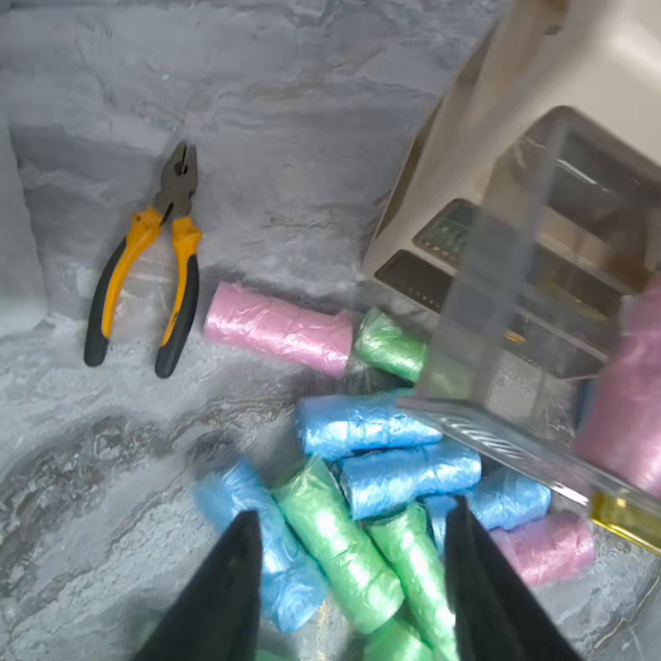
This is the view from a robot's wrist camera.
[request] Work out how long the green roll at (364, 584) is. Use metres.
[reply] 0.104 metres.
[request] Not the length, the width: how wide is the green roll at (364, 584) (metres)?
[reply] 0.034 metres.
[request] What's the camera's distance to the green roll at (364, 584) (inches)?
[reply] 10.9 inches.
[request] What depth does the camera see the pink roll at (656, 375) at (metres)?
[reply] 0.189 metres.
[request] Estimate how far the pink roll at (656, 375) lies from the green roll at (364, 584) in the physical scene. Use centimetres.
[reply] 20.8 centimetres.
